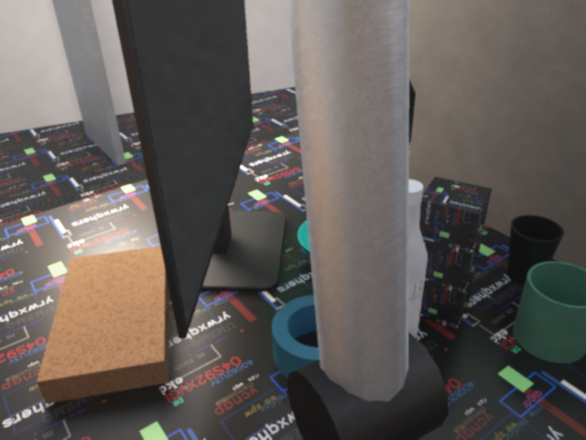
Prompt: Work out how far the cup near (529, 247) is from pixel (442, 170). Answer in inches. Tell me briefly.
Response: approx 18.9 inches

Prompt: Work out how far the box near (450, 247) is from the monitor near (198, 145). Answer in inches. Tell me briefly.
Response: approx 13.1 inches

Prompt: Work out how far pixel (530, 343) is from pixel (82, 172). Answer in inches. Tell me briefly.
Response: approx 93.4 inches

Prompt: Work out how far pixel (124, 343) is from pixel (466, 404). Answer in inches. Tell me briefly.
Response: approx 16.5 inches

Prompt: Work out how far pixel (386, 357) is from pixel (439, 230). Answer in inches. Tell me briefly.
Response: approx 13.8 inches

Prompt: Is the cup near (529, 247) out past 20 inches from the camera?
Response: yep

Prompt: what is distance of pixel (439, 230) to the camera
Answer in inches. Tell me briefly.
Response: Its depth is about 25.5 inches.

